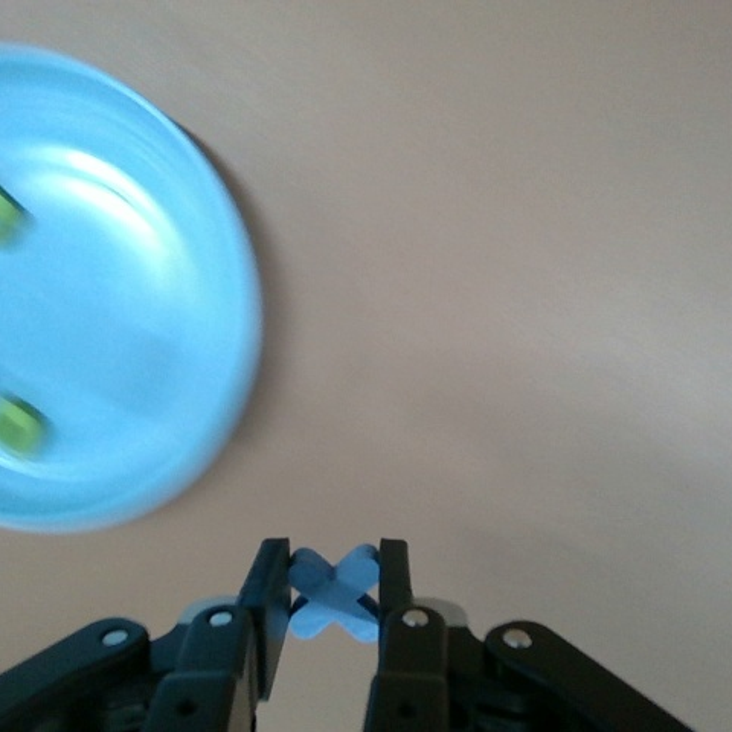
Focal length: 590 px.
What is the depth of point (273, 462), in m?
0.284
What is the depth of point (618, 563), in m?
0.290
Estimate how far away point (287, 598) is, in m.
0.156
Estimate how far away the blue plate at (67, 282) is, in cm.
24.4
